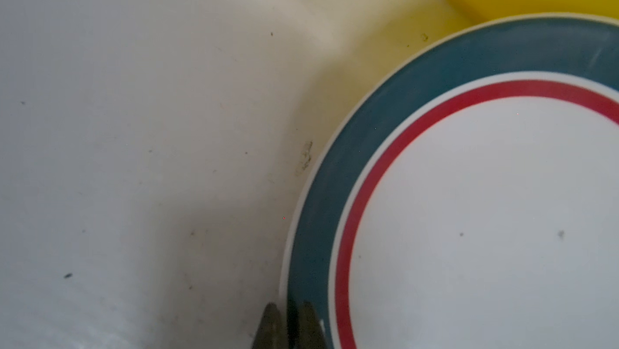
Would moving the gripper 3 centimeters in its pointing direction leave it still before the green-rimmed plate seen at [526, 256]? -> no
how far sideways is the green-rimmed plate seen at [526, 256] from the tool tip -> 91 millimeters to the right
